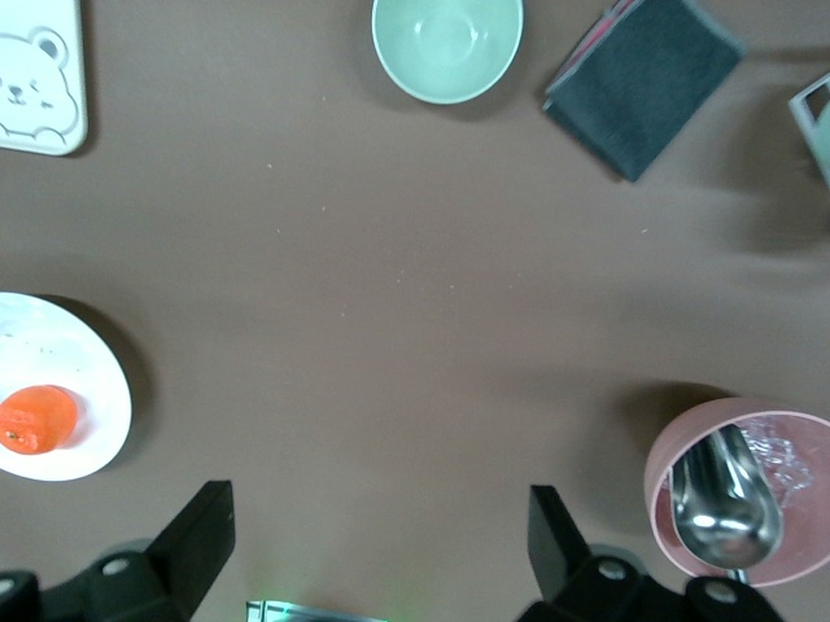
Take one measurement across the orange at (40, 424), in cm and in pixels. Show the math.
Actual span ≈ 7.3 cm
Edge pixels: (40, 386), (40, 454)
Span in the image = 454 - 386 = 68 px
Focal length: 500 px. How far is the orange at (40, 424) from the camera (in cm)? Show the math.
Distance = focal length · actual span / span in the image = 500 · 7.3 / 68 = 53.7 cm
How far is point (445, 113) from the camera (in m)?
0.468
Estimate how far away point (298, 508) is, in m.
0.611
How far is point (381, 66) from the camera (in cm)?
45.9
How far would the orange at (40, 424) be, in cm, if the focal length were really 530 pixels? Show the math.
Distance = focal length · actual span / span in the image = 530 · 7.3 / 68 = 56.9 cm
